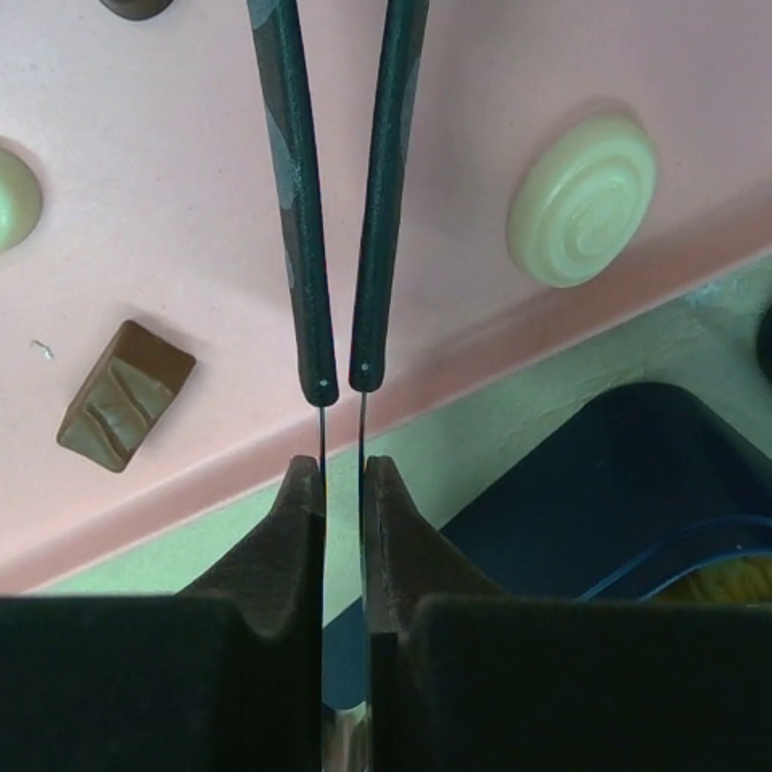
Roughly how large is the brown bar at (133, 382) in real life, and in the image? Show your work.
Actual size ≈ 3.5 cm
Edge pixels: (88, 457), (161, 339)
Apparent size = √((161 - 88)² + (457 - 339)²) = 139 px
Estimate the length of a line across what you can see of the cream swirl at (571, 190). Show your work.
Actual size ≈ 2.6 cm
Edge pixels: (536, 163), (632, 237)
Apparent size = √((632 - 536)² + (237 - 163)²) = 121 px
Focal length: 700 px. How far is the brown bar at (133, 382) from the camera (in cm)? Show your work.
Depth = focal length · actual size / apparent size = 700 · 3.5 / 139 = 17.6 cm
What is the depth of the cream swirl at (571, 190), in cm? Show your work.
Depth = focal length · actual size / apparent size = 700 · 2.6 / 121 = 15.0 cm
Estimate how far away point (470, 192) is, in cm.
15.6
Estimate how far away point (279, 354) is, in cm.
17.9
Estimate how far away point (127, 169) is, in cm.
15.2
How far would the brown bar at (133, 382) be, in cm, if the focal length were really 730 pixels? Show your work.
Depth = focal length · actual size / apparent size = 730 · 3.5 / 139 = 18.4 cm
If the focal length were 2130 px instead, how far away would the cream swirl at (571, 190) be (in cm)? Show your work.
Depth = focal length · actual size / apparent size = 2130 · 2.6 / 121 = 45.8 cm
